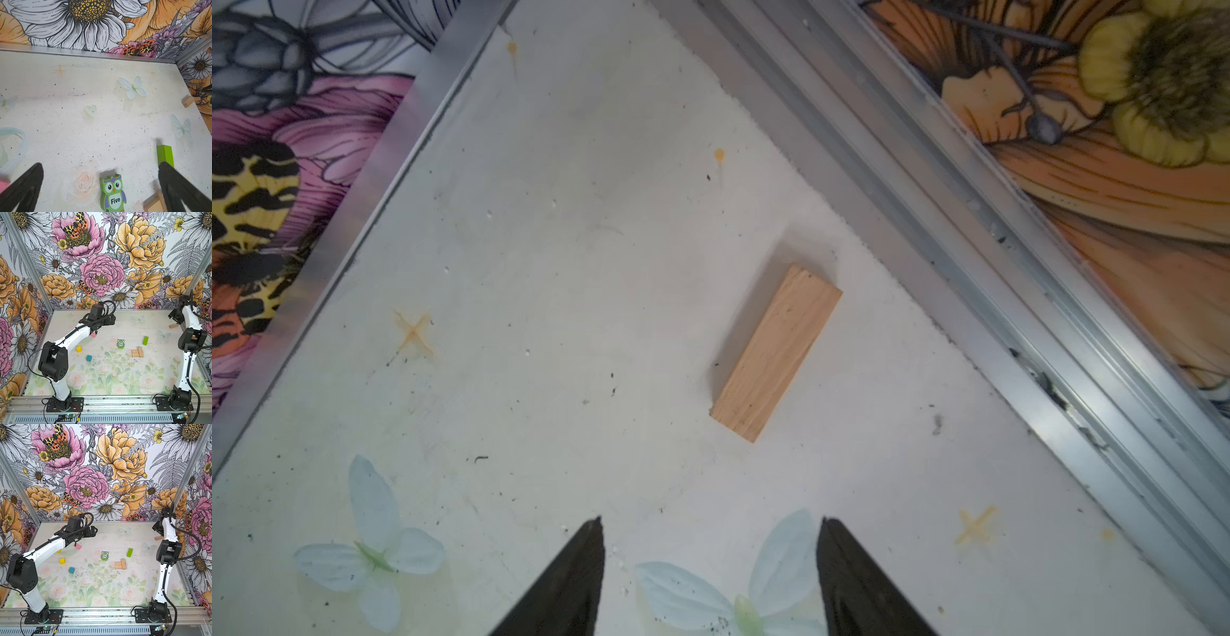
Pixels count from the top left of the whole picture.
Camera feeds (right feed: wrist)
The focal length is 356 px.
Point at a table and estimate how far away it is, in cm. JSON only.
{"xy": [542, 275], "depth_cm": 18.6}
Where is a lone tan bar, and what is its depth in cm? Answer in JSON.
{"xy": [777, 352], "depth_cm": 16.0}
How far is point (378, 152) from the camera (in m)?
0.204
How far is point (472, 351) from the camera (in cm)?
19.8
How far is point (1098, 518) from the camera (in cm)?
16.1
